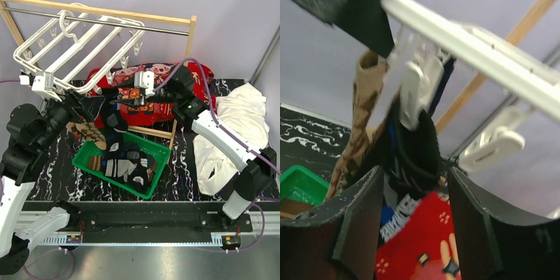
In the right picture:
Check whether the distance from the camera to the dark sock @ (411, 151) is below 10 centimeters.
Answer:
No
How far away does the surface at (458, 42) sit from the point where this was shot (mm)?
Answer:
About 126 millimeters
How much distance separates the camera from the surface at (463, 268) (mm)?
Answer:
About 99 millimeters
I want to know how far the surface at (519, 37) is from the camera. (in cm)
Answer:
About 43.6 centimeters
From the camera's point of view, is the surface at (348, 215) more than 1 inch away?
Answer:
Yes
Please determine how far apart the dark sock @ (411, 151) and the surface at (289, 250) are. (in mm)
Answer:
About 114 millimeters
